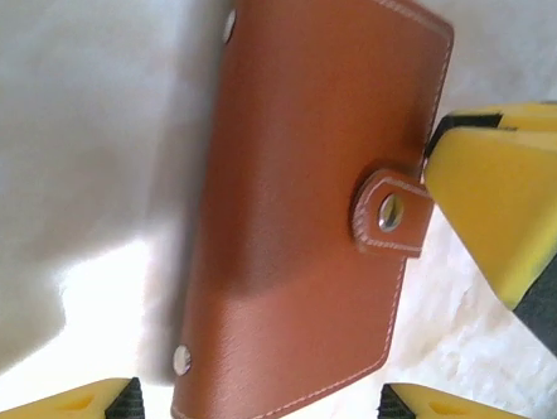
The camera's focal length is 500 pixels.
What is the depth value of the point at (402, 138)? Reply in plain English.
It's 13 centimeters away.
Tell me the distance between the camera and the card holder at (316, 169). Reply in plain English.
It's about 11 centimeters away.
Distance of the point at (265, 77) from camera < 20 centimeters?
yes
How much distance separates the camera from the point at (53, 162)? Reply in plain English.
9 centimeters or so.
